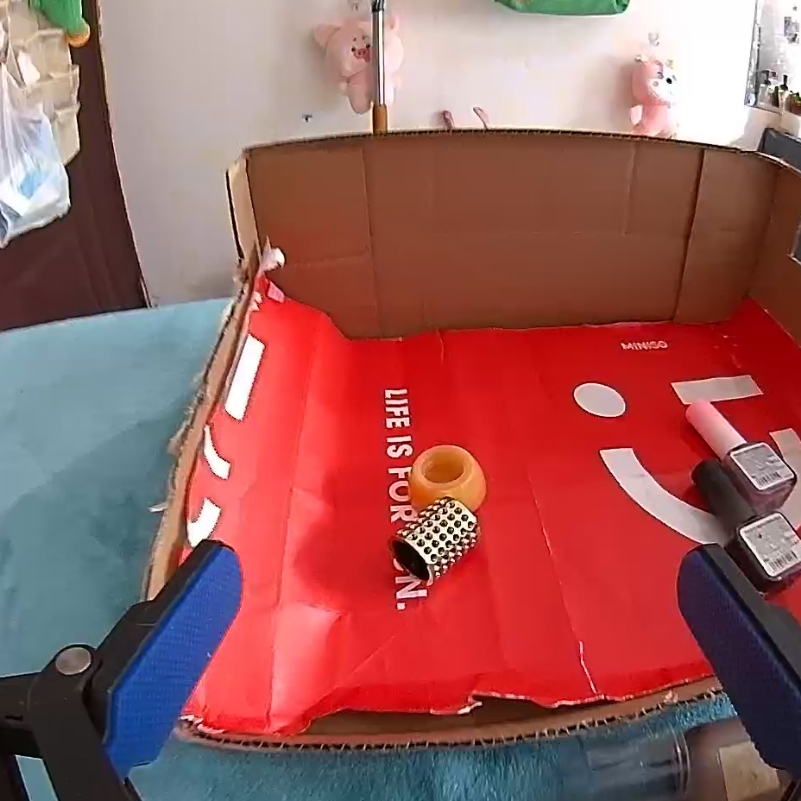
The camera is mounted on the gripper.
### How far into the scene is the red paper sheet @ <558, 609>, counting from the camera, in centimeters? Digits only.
20.4

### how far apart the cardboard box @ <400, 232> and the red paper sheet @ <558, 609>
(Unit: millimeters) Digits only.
228

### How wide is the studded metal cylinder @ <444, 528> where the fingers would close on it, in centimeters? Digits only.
2.4

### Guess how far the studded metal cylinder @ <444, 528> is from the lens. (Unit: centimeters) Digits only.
20.9

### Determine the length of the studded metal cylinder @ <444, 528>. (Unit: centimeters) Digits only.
3.7

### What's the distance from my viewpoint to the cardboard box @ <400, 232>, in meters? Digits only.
0.311

